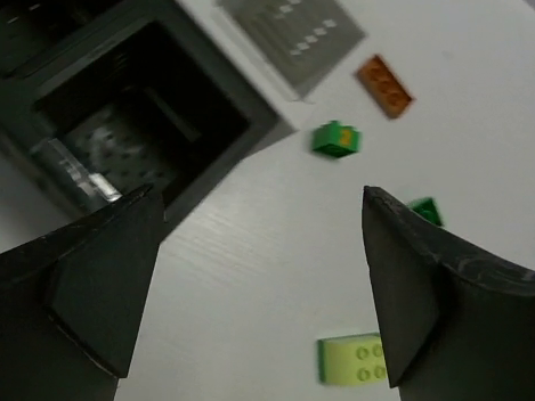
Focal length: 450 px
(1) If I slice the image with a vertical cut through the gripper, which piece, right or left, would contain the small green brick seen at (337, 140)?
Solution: right
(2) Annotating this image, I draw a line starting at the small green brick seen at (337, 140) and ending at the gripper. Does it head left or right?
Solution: left
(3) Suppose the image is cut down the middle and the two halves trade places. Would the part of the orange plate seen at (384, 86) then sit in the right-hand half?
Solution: no
